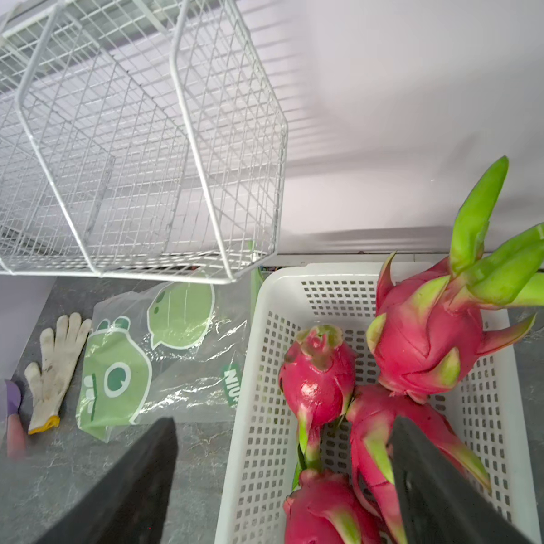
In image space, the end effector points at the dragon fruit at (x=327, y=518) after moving down.
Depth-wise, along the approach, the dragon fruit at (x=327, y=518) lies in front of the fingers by nine centimetres.
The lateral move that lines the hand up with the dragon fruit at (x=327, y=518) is four centimetres to the right.
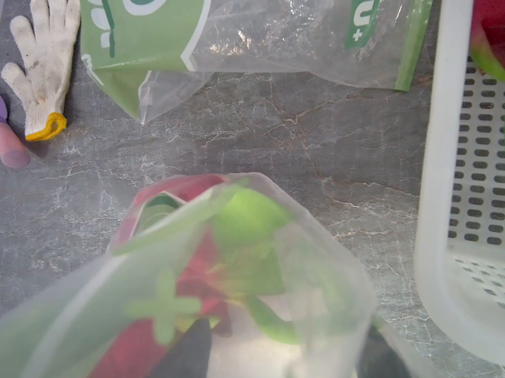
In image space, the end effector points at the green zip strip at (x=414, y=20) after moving up.
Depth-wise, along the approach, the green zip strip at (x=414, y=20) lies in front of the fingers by fourteen centimetres.
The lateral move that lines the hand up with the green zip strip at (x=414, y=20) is nine centimetres to the right.
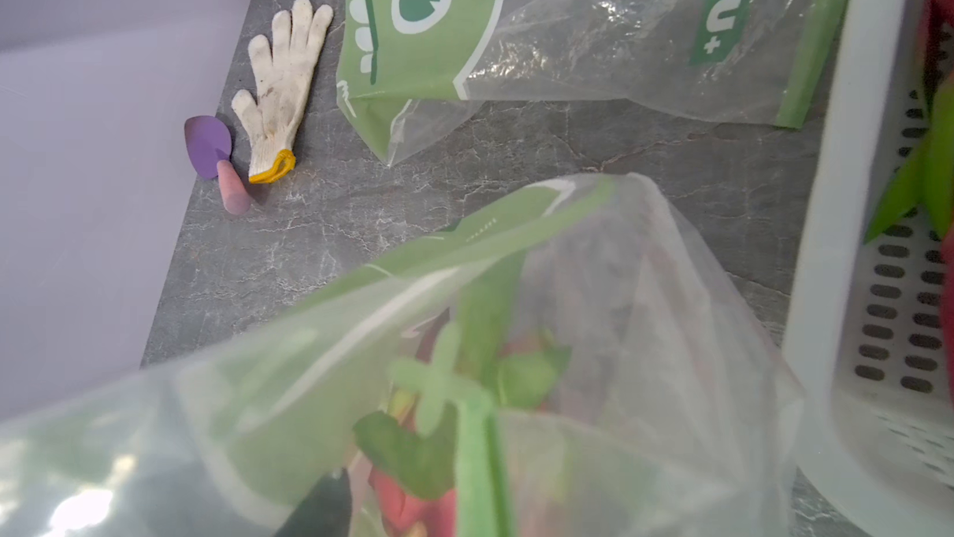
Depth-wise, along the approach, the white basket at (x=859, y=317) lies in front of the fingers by ten centimetres.
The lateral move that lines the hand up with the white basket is twenty centimetres to the right.
